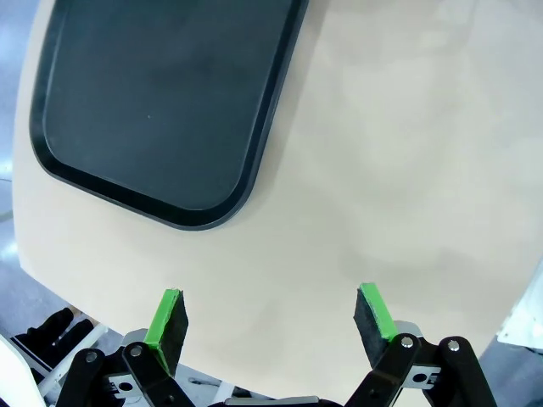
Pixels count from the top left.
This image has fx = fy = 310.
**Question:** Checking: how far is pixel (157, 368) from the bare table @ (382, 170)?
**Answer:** About 19.8 centimeters.

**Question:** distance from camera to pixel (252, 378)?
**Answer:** About 30.3 centimeters.

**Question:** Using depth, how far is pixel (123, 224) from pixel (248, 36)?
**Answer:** About 20.6 centimeters.

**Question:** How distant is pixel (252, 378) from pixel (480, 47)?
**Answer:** About 38.5 centimeters.

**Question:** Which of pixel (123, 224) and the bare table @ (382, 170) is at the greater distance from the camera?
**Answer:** Pixel (123, 224).

